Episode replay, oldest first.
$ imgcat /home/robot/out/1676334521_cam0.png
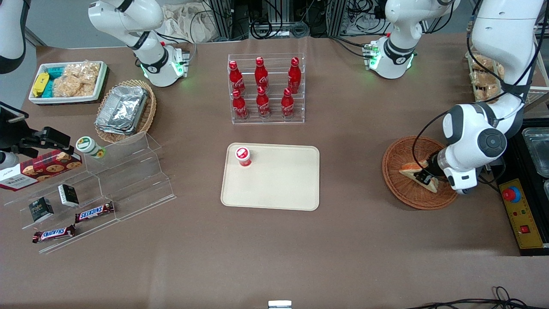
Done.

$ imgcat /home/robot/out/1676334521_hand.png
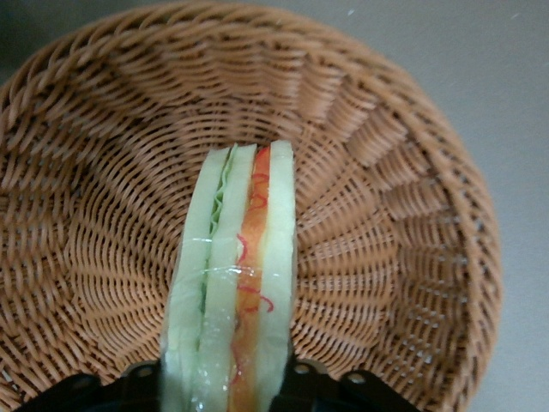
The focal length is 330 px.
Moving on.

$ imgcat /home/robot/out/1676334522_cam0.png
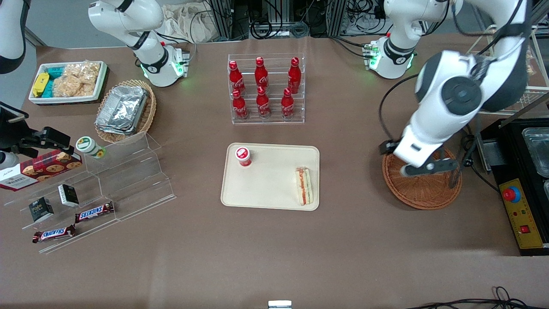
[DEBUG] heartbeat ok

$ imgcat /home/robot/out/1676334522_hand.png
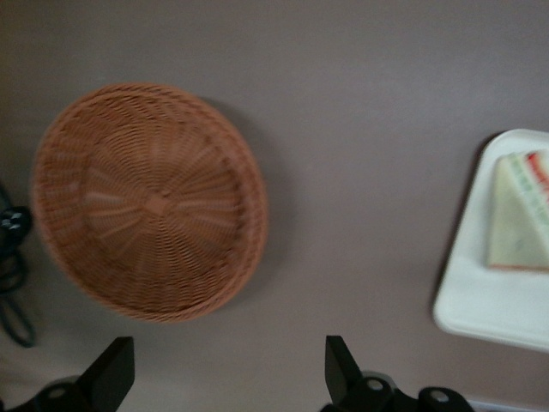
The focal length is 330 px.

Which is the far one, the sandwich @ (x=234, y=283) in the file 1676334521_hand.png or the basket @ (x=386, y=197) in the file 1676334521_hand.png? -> basket
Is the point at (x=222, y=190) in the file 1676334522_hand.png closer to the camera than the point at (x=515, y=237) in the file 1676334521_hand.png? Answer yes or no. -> no
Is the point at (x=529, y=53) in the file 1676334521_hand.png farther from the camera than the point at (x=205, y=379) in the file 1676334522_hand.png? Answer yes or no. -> no
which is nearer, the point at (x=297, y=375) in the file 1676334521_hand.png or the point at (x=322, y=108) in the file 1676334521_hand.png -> point at (x=297, y=375) in the file 1676334521_hand.png
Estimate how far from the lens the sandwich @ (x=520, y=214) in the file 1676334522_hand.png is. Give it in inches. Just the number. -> 15.8
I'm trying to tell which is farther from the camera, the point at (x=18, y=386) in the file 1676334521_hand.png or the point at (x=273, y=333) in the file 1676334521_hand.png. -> point at (x=18, y=386) in the file 1676334521_hand.png
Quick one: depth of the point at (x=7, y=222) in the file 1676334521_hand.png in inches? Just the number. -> 7.0
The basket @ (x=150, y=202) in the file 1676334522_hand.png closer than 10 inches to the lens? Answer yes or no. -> no
